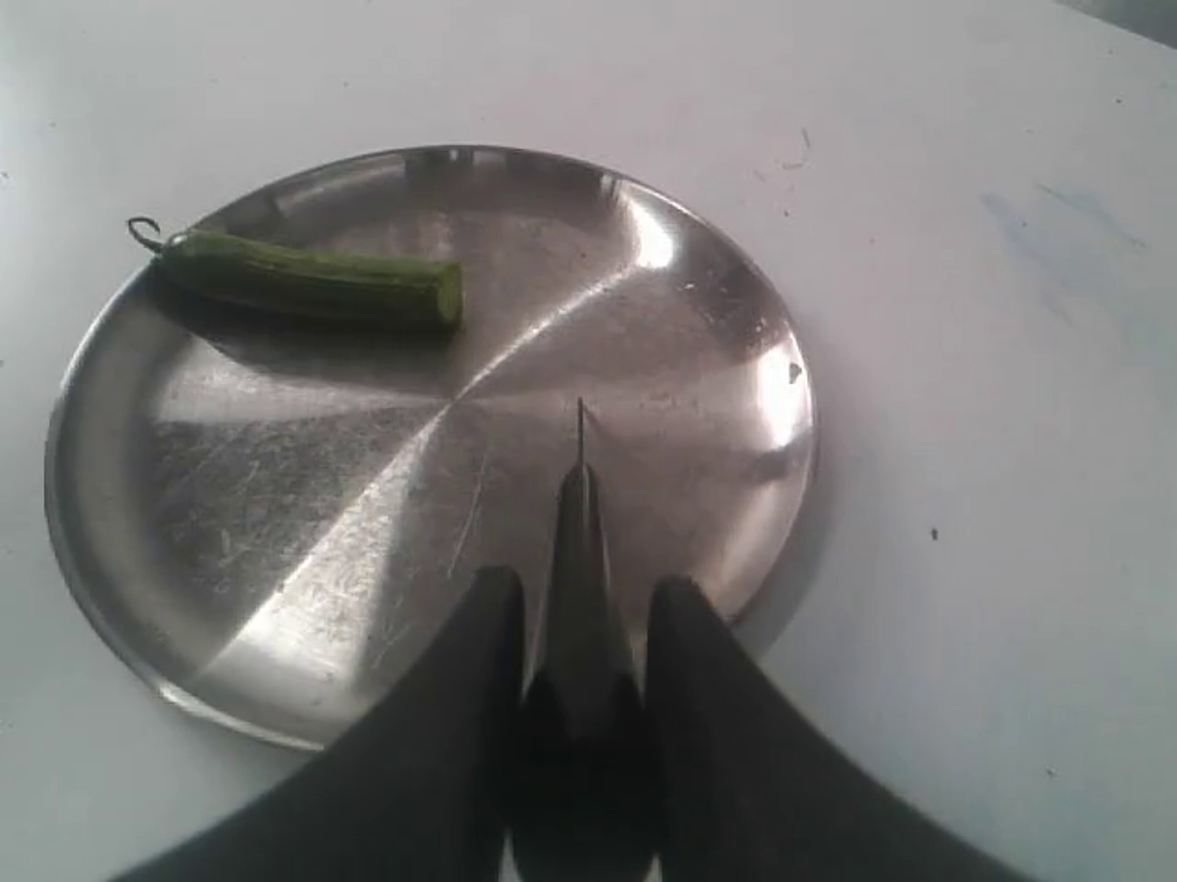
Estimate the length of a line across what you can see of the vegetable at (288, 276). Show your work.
Physical span: about 11.8 cm
Edge pixels: (157, 257), (463, 302)
Apparent span = sqrt((463 - 157)^2 + (302 - 257)^2) = 309 px
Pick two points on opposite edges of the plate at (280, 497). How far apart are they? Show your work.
Physical span: about 26.5 cm
Edge pixels: (50, 530), (791, 327)
Apparent span = sqrt((791 - 50)^2 + (530 - 327)^2) = 768 px
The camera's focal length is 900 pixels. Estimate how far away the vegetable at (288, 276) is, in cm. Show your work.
Depth = focal length * physical span / apparent span = 900 * 11.8 / 309 = 34.4 cm
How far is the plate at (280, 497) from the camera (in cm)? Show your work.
Depth = focal length * physical span / apparent span = 900 * 26.5 / 768 = 31.1 cm
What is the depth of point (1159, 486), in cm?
32.5
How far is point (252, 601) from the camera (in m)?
0.278
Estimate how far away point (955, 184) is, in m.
0.438
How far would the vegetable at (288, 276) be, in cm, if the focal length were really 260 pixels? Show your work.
Depth = focal length * physical span / apparent span = 260 * 11.8 / 309 = 9.9 cm
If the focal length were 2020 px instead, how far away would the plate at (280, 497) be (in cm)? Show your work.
Depth = focal length * physical span / apparent span = 2020 * 26.5 / 768 = 69.7 cm
